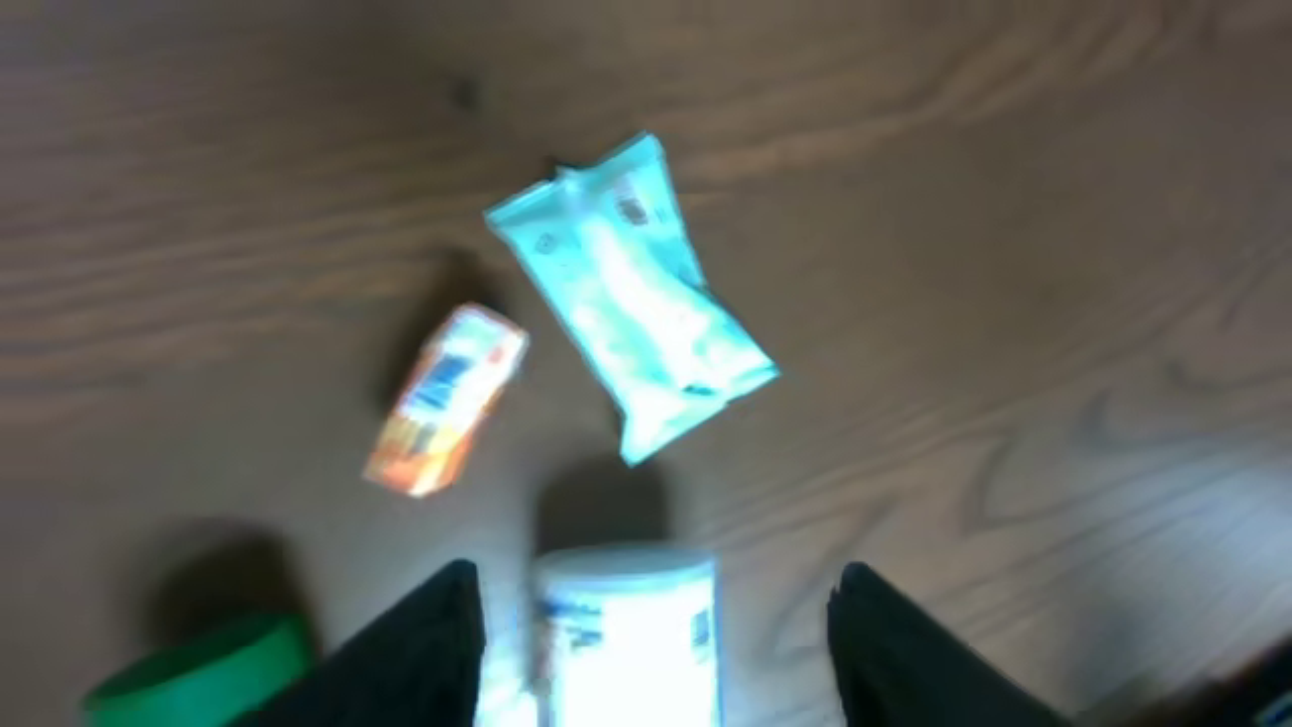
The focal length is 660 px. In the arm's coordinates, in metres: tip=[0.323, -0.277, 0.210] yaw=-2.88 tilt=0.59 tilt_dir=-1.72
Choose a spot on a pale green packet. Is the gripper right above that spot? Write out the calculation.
Pale green packet: pixel (590, 225)
Spot straight below the gripper: (524, 472)
Gap right in the image ≈ 0.025 m
Gap up in the image ≈ 0.112 m
Image right, in the arm's axes = (cos(yaw), sin(yaw)) = (cos(-2.88), sin(-2.88)) = (-0.966, -0.259)
Image up, in the arm's axes = (-sin(yaw), cos(yaw)) = (0.259, -0.966)
Move = gap right · image right + gap up · image up = 0.025 · (-0.966, -0.259) + 0.112 · (0.259, -0.966) = (0.005, -0.115) m
New position = tip + move = (0.323, -0.277) + (0.005, -0.115) = (0.328, -0.392) m
Distance to move = √(0.005² + (-0.115)²) = 0.115 m
Lined up (within 0.02 m)? 0.115 ≥ 0.02, so no
